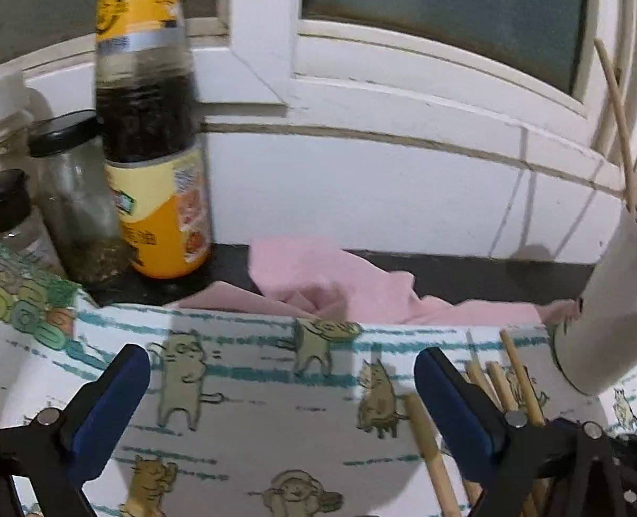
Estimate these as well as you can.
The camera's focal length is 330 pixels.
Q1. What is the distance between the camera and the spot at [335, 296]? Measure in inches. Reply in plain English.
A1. The camera sees the spot at [335, 296] at a depth of 7.8 inches.

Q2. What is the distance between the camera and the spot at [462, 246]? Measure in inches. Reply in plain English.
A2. The camera sees the spot at [462, 246] at a depth of 11.1 inches.

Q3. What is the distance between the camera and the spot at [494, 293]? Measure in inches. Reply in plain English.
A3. The camera sees the spot at [494, 293] at a depth of 10.0 inches.

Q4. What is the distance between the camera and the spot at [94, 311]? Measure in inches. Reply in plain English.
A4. The camera sees the spot at [94, 311] at a depth of 5.7 inches.

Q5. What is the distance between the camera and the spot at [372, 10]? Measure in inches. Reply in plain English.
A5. The camera sees the spot at [372, 10] at a depth of 8.8 inches.

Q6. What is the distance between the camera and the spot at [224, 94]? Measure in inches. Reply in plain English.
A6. The camera sees the spot at [224, 94] at a depth of 7.6 inches.

